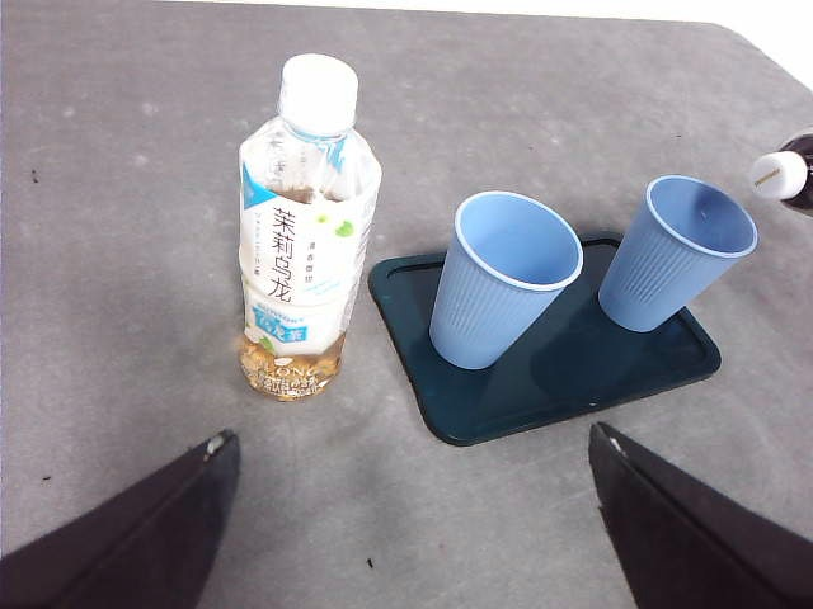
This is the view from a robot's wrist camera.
### What is the 3D position of the bottle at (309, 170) relative to the camera, given as x, y, z in inches with axes x right, y down, z forward?
(-1.7, -2.2, 9.4)

### quick one: x, y, z of the blue cup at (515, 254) from the camera in inches? axes x right, y down, z forward.
(2.7, -1.4, 15.7)

